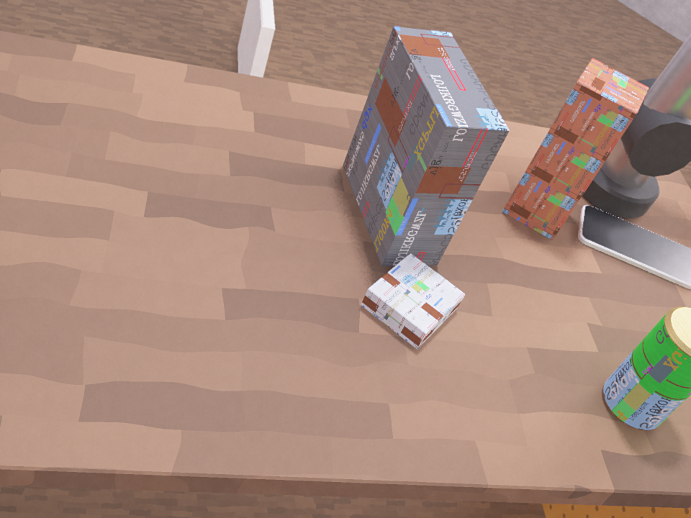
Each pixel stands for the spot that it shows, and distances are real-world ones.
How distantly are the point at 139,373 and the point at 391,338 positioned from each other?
247 millimetres

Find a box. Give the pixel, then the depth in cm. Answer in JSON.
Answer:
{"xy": [412, 300], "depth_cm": 79.3}

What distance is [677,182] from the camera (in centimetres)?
114.1

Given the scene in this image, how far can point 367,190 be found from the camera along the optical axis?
0.883m

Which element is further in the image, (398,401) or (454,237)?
(454,237)

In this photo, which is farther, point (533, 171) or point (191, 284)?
point (533, 171)

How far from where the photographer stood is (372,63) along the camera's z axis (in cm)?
258.3

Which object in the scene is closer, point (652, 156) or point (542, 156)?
point (542, 156)

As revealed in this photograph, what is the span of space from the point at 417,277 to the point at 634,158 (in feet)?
1.155

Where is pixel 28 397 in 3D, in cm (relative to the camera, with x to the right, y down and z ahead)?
(-25.3, 11.1, 63.6)

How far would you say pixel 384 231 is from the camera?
84.4cm

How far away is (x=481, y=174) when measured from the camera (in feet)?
2.564

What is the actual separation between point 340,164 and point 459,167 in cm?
22.0

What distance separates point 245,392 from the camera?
69.6 centimetres

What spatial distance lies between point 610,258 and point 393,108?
350 millimetres

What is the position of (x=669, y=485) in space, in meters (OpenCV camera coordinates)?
(0.308, 0.215, 0.758)

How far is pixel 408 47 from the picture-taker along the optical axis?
2.617 feet

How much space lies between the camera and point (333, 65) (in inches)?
98.86
